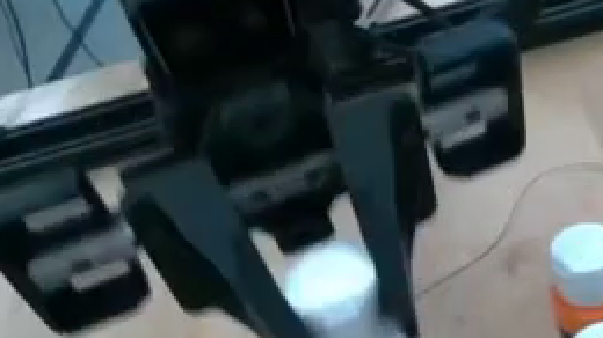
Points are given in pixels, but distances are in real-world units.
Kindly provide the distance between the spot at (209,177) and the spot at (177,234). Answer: 0.020 m
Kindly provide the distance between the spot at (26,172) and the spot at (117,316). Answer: 0.446 m
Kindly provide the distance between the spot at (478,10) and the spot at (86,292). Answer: 0.437 m
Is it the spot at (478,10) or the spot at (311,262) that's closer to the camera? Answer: the spot at (311,262)
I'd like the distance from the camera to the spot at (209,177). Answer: 0.244 m
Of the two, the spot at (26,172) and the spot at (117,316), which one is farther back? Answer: the spot at (26,172)
